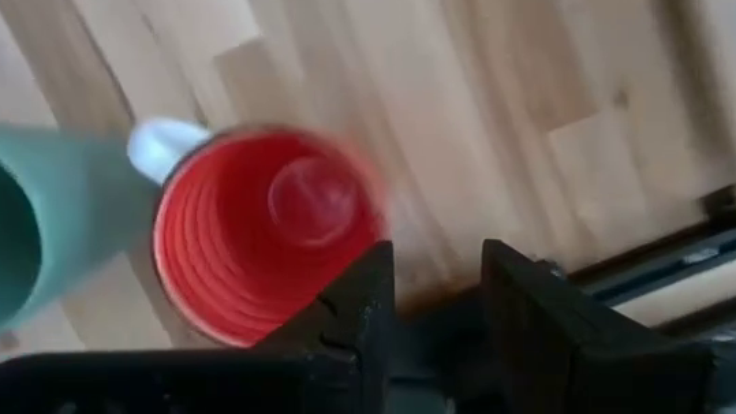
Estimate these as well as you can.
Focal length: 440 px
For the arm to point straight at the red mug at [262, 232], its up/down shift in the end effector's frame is 5 cm down.
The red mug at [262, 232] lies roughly 16 cm from the fingertips.
